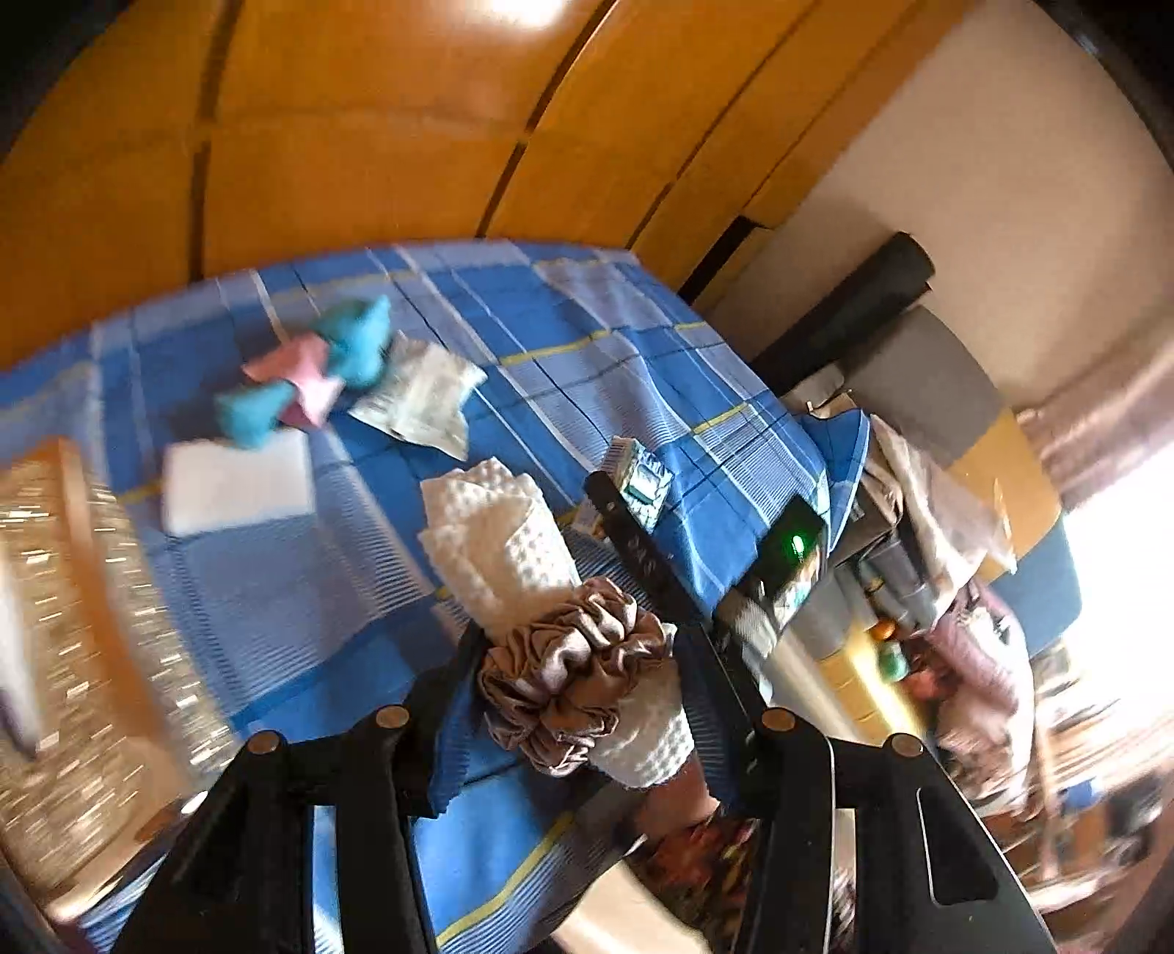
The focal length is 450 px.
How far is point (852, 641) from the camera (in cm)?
75.1
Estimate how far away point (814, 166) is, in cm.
90.7
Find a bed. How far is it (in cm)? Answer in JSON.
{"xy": [294, 588], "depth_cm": 21.5}
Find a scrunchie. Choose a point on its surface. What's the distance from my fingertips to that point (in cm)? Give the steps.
Where the fingertips would meet: pixel (582, 629), depth ≈ 13.1 cm
Scrunchie: pixel (573, 690), depth ≈ 10.0 cm
Ahead = object depth - fingertip depth = 10.0 - 13.1 = -3.1 cm
Right of the fingertips ≈ -0.2 cm
Down from the fingertips ≈ 0.7 cm
Distance = sqrt(ahead^2 + right^2 + down^2) = sqrt((-3.1)^2 + (-0.2)^2 + 0.7^2) = 3.2 cm
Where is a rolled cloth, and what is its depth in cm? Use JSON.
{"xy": [507, 558], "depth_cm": 10.9}
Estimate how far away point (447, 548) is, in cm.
10.9
